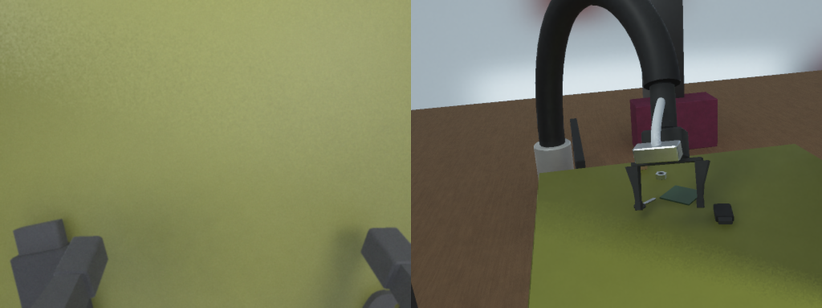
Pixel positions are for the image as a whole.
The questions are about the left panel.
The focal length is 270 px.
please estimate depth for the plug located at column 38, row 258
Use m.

~0.117 meters

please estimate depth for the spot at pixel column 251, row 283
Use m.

~0.116 meters

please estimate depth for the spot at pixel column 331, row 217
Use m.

~0.110 meters

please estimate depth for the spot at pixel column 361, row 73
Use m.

~0.106 meters

